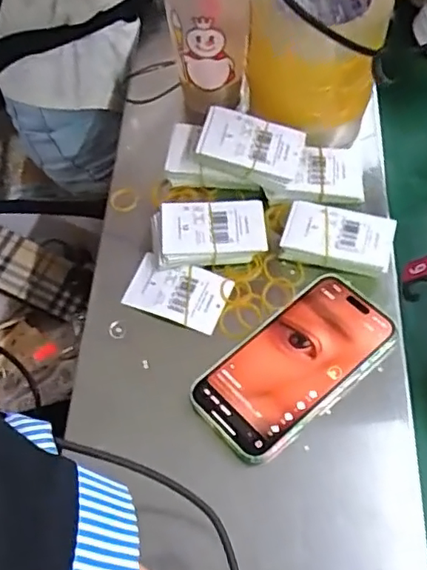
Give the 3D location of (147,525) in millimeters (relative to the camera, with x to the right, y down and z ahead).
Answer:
(-48, 173, 398)

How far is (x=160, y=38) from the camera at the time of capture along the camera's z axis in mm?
631

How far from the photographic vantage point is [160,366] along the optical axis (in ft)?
1.39

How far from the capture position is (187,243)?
0.45 m

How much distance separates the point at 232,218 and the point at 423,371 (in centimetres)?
18.7

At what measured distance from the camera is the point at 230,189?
50.5 centimetres

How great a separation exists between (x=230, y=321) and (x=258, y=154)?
0.14 m

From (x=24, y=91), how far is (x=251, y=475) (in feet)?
1.65

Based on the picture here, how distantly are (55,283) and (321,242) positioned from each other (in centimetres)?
34.2

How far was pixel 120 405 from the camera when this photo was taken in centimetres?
41.2

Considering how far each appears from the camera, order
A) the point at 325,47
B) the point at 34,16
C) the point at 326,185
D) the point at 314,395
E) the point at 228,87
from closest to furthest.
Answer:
the point at 314,395
the point at 325,47
the point at 326,185
the point at 228,87
the point at 34,16

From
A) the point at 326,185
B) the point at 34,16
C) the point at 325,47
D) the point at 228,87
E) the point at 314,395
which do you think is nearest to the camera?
the point at 314,395

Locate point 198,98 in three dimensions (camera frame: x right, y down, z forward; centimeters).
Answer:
(-1.4, -17.0, 55.3)

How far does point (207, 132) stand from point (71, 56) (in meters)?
0.24

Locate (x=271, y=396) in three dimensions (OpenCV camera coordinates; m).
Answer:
(0.040, 0.078, 0.394)

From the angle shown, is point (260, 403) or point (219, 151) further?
point (219, 151)

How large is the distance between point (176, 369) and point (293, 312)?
97 mm

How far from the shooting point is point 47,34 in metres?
0.62

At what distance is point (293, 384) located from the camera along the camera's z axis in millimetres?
397

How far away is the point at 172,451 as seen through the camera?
1.296 ft

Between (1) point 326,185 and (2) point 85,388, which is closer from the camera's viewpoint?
(2) point 85,388

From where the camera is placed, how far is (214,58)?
511 millimetres

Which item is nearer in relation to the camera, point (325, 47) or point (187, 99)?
point (325, 47)
